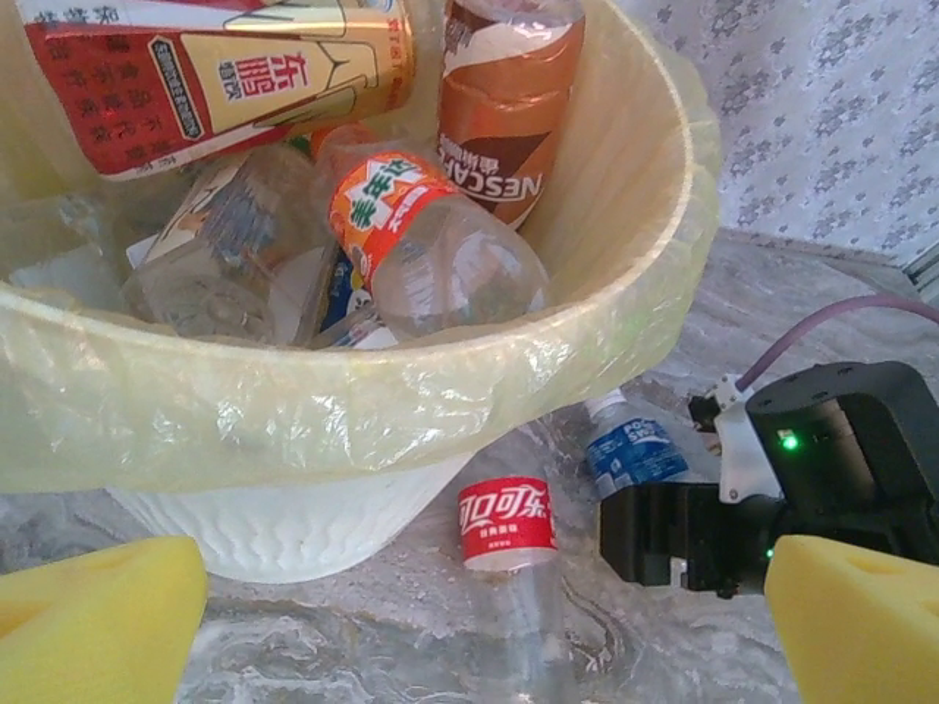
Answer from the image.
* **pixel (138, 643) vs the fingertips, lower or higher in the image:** lower
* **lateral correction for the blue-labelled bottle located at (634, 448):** right
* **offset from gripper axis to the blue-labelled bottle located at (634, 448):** 10.9 centimetres right / 16.8 centimetres down
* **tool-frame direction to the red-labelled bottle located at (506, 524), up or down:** down
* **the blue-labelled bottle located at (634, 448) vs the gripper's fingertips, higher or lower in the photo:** higher
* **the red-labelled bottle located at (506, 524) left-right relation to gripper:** right
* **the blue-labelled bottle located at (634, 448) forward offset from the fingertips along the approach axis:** 27.5 centimetres
